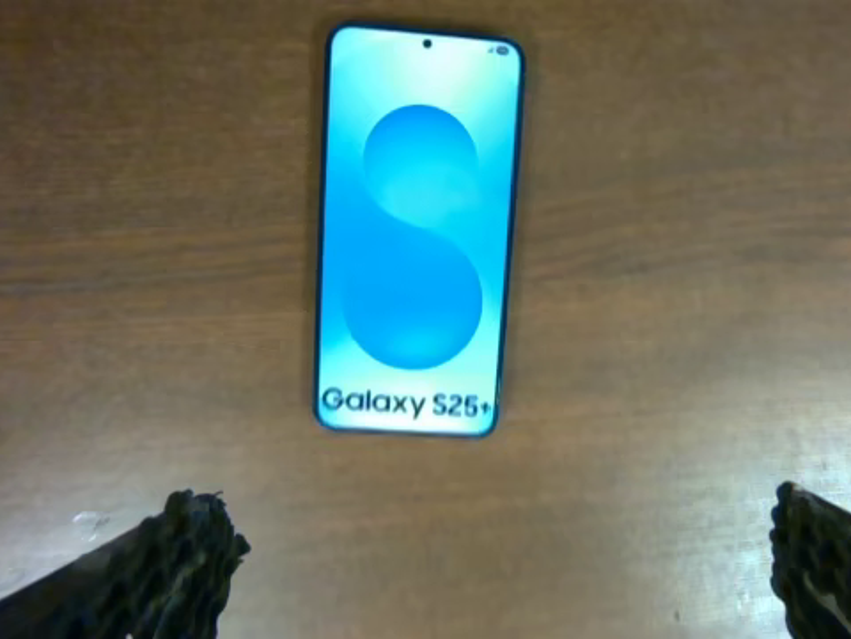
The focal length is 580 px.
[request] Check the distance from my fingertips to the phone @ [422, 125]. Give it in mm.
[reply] 176 mm
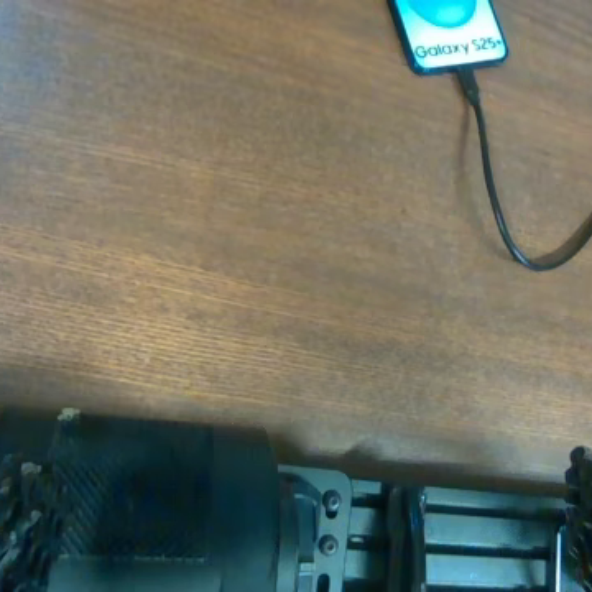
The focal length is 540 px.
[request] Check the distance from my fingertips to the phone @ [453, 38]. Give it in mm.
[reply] 343 mm
